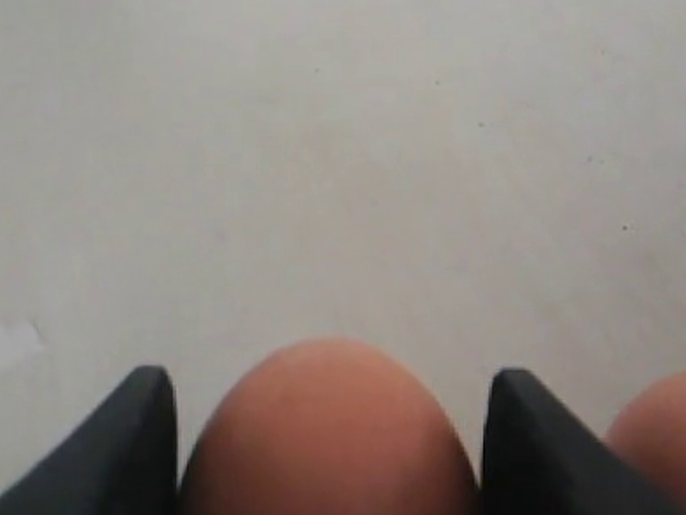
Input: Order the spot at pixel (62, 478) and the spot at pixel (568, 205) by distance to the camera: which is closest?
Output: the spot at pixel (62, 478)
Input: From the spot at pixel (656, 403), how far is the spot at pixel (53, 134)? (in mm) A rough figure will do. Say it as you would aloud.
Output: two hundred eighty-six millimetres
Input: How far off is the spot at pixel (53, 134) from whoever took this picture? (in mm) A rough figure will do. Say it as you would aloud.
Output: three hundred fifty millimetres
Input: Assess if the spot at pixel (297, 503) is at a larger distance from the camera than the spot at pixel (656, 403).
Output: nope
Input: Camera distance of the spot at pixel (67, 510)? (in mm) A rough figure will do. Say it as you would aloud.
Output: eighty-three millimetres
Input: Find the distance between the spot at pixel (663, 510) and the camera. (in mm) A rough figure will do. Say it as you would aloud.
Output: eighty-six millimetres
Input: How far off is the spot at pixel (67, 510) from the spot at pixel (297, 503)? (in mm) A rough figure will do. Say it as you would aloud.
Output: twenty-five millimetres
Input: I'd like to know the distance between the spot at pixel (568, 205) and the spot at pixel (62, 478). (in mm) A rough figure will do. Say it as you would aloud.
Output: one hundred ninety-six millimetres
